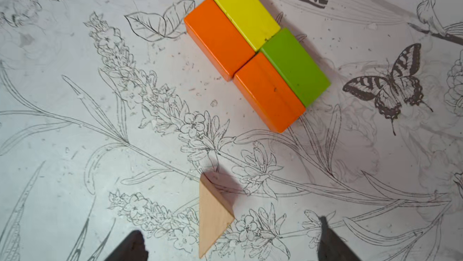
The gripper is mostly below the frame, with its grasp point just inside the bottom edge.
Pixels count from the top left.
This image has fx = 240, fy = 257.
**If the gripper moves 20 cm in the direction it points, is it still short of the orange brick at (277, 106), or not?**
No.

**Could you tell me how far to the left or right the green brick at (287, 55) is from the fingers?**
4.6 cm right.

**distance gripper fingertips→the tan triangle at (217, 216)?**
9.9 cm.

**how far do I still have to push forward to be even with the green brick at (287, 55)**
13.6 cm.

**My fingers vs the orange brick at (277, 106): how far apart, left to right?**
3.7 cm right.

